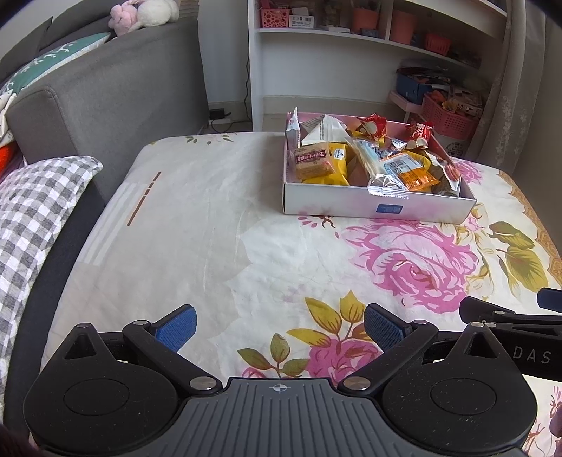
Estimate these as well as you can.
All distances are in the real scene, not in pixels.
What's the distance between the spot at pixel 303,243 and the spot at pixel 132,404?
24.8 centimeters

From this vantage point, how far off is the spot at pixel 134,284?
25.0 centimeters

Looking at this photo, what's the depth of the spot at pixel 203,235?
29.2 centimeters

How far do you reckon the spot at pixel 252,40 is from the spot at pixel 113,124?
46.2 centimeters

